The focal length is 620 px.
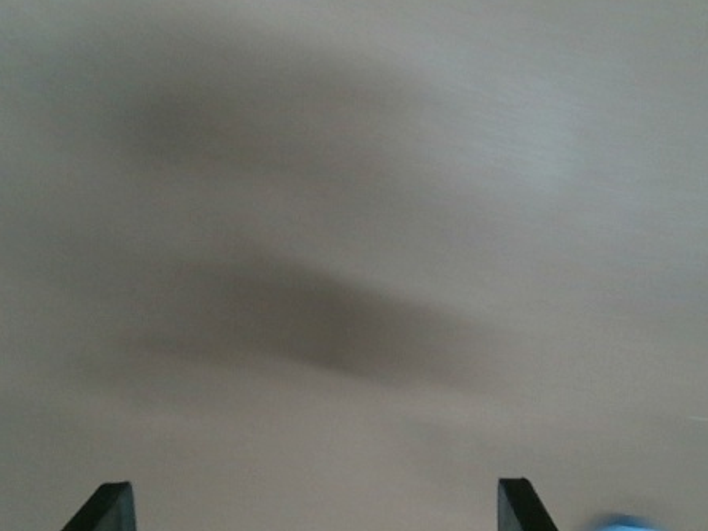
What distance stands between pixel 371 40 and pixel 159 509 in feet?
0.650

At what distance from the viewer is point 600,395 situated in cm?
23.3

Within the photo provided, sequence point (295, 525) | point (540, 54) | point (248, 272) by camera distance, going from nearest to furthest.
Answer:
point (540, 54), point (248, 272), point (295, 525)

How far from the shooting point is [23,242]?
22.4 cm

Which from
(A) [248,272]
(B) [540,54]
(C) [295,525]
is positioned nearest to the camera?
(B) [540,54]

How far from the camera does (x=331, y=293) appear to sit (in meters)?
0.226

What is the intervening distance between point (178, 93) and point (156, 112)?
0.034ft

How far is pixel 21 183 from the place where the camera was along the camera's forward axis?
0.219m

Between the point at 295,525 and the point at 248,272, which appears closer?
the point at 248,272

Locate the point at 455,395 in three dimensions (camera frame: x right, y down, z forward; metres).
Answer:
(0.039, 0.050, 0.235)

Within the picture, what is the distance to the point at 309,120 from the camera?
21.2 centimetres

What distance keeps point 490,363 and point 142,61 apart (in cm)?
16.4

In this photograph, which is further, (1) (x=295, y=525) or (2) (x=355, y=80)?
(1) (x=295, y=525)

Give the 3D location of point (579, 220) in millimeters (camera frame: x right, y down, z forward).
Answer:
(80, -16, 218)

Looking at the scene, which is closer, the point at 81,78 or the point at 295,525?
the point at 81,78

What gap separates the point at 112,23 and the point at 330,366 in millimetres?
142

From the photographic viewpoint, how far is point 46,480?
0.247 metres

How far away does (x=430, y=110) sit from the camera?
0.210 meters

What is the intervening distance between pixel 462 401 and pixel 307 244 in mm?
84

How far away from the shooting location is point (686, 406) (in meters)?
0.234

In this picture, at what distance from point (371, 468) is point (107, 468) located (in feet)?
0.345

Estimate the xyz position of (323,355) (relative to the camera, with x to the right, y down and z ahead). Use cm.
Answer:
(-1.1, 3.4, 23.2)

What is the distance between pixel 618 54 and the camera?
0.669ft
